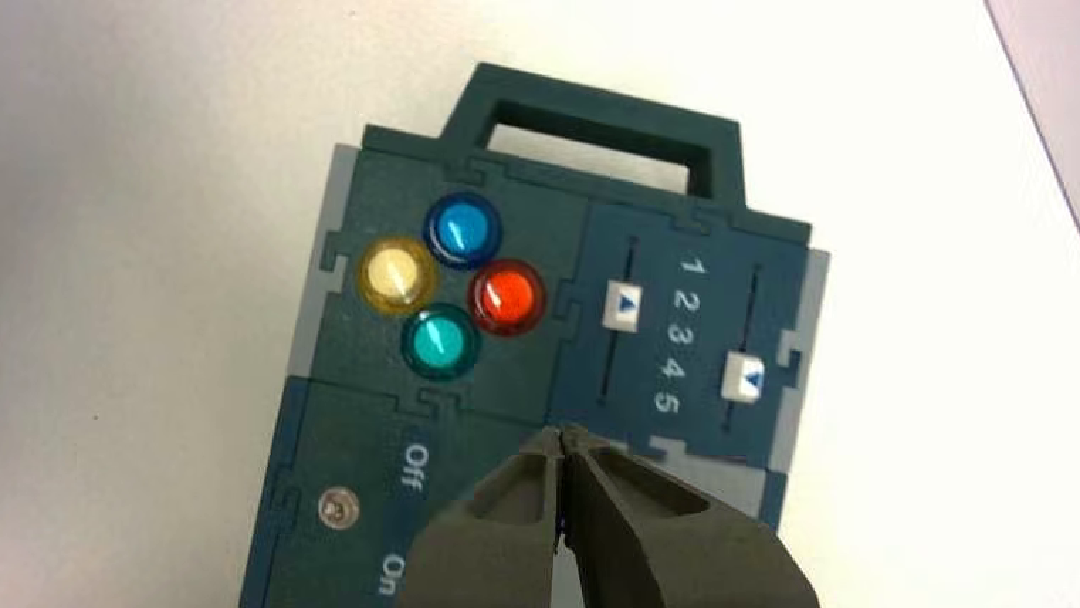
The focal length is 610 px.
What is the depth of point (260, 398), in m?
0.331
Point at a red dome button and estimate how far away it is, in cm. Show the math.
Position in the image: (507, 297)
Endpoints: (506, 259), (506, 335)
Size in pixels = 335 - 259 = 76 px
Actual size ~ 3.1 cm
Depth = focal length * actual size / size in pixels = 610 * 3.1 / 76 = 24.9 cm
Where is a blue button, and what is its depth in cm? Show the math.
Position in the image: (463, 229)
Endpoints: (462, 193), (462, 269)
Size in pixels = 269 - 193 = 76 px
Actual size ~ 3.0 cm
Depth = focal length * actual size / size in pixels = 610 * 3.0 / 76 = 24.1 cm
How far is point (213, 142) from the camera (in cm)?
33.1
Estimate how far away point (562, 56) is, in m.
0.344
